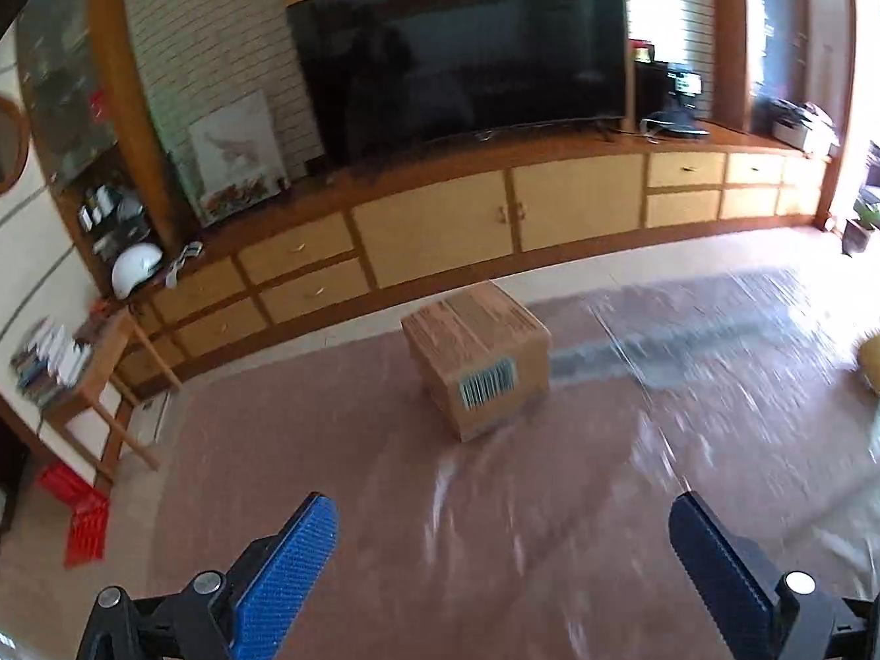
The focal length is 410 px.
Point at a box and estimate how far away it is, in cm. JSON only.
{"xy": [480, 352], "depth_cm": 17.0}
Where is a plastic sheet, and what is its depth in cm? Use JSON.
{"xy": [502, 640], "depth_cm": 13.4}
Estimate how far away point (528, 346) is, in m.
0.173
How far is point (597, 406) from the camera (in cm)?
20.2
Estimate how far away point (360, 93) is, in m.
1.045
